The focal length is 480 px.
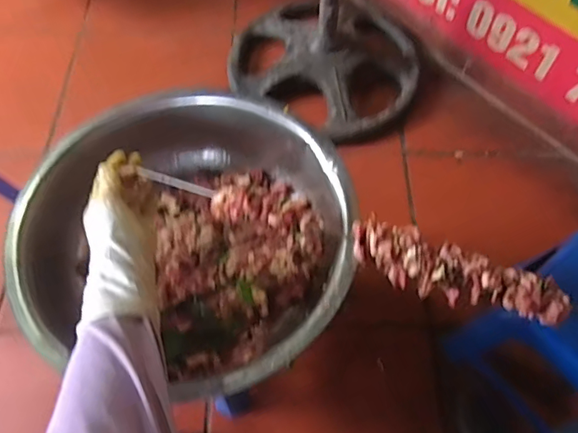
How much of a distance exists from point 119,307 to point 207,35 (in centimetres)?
110.5

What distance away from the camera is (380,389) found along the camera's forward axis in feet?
2.804

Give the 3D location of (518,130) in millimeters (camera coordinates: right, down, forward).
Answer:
(553, -207, 1149)

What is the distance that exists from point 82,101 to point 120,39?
0.263 meters

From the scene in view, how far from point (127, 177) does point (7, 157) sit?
0.860 meters

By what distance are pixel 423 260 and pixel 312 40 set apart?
2.495ft

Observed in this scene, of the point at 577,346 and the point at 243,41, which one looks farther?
the point at 243,41

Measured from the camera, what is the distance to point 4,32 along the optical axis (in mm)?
1351

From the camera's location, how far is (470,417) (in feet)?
2.654

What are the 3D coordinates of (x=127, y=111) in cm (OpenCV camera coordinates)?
(-21.8, -14.3, 65.9)

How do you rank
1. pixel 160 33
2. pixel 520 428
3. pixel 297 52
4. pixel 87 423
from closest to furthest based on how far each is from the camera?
1. pixel 87 423
2. pixel 520 428
3. pixel 297 52
4. pixel 160 33

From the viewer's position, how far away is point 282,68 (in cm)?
115.2

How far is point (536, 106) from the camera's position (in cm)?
111.3

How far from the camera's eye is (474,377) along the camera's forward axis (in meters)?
0.828

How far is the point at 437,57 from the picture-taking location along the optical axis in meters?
1.238

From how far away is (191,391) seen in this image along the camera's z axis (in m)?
0.475

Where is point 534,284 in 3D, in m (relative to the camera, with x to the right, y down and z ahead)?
(0.283, 0.079, 0.549)

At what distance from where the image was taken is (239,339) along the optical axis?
2.032 ft

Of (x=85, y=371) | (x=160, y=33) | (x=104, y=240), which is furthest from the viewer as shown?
(x=160, y=33)

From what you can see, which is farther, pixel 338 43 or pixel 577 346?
pixel 338 43

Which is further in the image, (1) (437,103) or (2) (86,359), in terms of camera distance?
(1) (437,103)

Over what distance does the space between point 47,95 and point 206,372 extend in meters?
1.103

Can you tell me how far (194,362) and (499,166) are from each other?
32.69 inches
